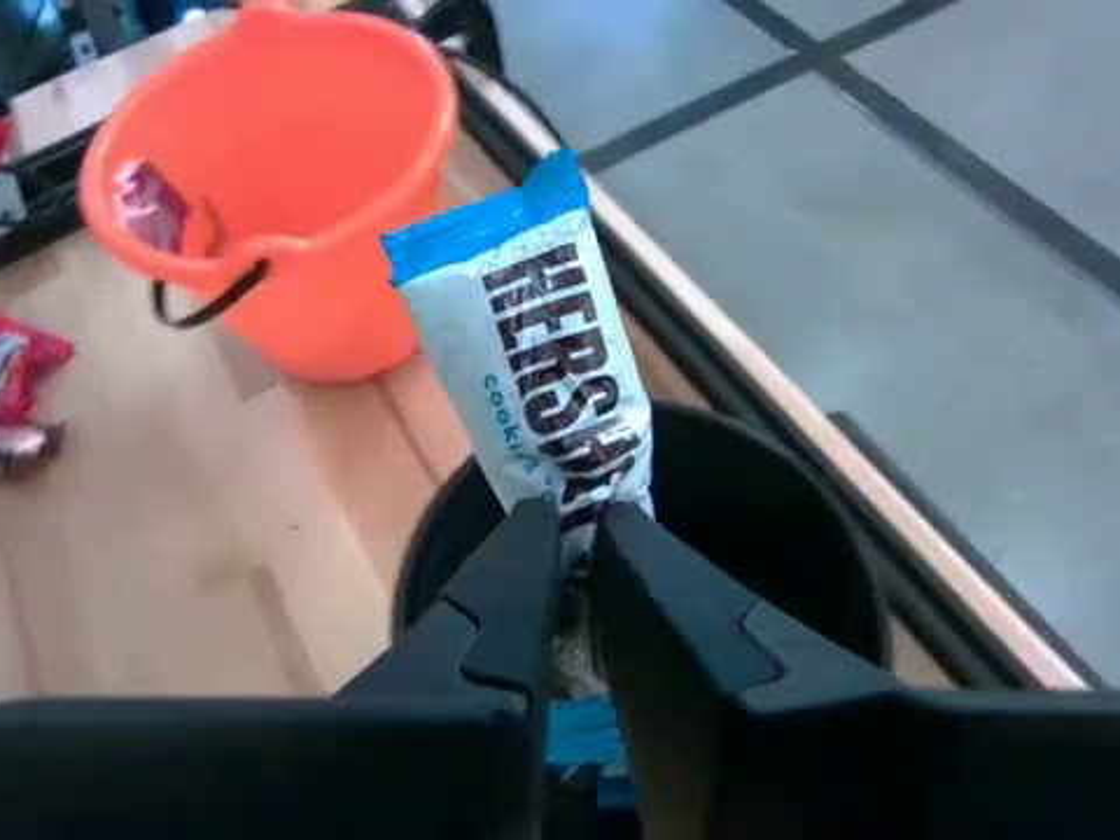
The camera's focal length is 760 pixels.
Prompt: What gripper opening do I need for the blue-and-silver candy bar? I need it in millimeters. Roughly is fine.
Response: ~25 millimetres.

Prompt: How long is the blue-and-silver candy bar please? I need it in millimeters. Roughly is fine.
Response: ~43 millimetres.

